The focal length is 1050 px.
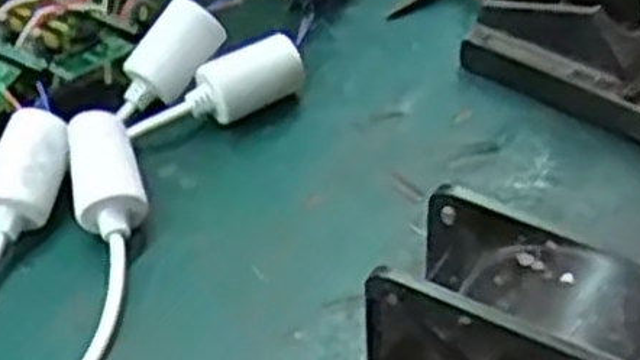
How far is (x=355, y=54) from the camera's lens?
1.758ft

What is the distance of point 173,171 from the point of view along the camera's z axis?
0.471 meters

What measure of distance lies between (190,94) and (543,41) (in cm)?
16.4

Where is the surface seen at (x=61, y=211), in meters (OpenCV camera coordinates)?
(-0.104, 0.013, 0.443)

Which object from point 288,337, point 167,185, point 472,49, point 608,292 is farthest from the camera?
point 472,49

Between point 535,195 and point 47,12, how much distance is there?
0.761 ft

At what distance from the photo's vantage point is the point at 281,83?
488mm

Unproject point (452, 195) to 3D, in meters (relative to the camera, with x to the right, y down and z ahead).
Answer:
(0.036, 0.004, 0.287)

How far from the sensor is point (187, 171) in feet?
1.545

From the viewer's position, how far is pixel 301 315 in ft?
1.344

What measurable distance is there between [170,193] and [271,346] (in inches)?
3.69

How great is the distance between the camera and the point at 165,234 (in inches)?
17.41

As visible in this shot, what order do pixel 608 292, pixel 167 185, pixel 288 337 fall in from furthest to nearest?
pixel 167 185 → pixel 288 337 → pixel 608 292

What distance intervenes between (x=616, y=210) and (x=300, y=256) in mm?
133

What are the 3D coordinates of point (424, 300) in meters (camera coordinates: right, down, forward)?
(0.026, 0.030, 0.264)

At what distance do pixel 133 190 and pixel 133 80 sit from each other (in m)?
0.075

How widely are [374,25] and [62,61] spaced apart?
0.160 meters

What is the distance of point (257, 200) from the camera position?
0.464 m

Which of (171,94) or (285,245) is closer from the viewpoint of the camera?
(285,245)

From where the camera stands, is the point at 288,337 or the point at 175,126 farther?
the point at 175,126

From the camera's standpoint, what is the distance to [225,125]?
491mm

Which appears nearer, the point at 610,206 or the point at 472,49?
the point at 610,206

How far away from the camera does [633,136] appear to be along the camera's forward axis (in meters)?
0.468
